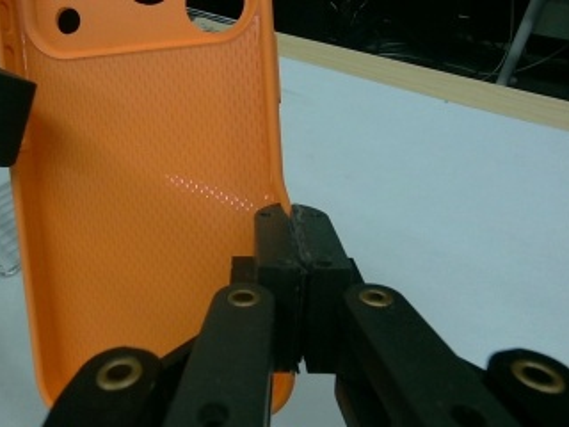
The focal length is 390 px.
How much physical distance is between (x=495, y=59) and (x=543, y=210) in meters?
1.747

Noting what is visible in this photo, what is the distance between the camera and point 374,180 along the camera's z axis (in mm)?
294

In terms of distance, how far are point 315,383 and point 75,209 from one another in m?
0.137

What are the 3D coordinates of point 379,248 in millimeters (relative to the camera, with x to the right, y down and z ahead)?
(59, 22, 249)

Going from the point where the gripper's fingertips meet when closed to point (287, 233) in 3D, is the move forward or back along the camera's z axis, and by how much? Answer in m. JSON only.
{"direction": "back", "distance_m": 0.018}

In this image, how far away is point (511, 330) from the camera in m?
0.212

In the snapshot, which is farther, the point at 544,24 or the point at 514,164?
the point at 544,24

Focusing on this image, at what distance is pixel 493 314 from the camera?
218 millimetres

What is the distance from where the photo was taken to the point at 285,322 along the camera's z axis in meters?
0.078

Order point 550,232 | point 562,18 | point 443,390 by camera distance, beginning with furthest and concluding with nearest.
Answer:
point 562,18, point 550,232, point 443,390

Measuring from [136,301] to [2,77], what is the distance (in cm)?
8.4

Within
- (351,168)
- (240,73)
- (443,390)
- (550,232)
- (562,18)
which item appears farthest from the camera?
(562,18)

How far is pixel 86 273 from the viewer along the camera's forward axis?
13.9cm

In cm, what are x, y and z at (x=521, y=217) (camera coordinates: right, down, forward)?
(15.7, 0.3, 26.7)

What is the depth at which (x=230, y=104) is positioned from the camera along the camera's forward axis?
0.123 metres

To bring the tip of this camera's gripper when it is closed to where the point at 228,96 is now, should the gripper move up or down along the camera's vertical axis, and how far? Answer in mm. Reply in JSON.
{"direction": "up", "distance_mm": 46}

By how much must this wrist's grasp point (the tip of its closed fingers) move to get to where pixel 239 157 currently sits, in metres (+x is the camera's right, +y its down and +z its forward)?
(-0.015, -0.027, 0.014)

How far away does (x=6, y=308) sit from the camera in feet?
0.704

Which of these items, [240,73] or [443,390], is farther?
[240,73]

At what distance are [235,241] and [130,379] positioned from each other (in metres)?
0.079

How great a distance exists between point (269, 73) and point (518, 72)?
6.039ft

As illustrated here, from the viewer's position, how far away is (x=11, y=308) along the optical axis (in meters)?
0.215

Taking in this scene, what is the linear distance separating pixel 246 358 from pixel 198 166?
85mm

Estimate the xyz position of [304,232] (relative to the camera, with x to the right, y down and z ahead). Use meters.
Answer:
(0.005, 0.005, 0.095)

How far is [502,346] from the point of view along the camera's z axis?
20.5 cm

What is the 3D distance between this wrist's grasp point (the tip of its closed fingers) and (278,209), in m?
0.010

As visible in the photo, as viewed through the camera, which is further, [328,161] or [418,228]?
[328,161]
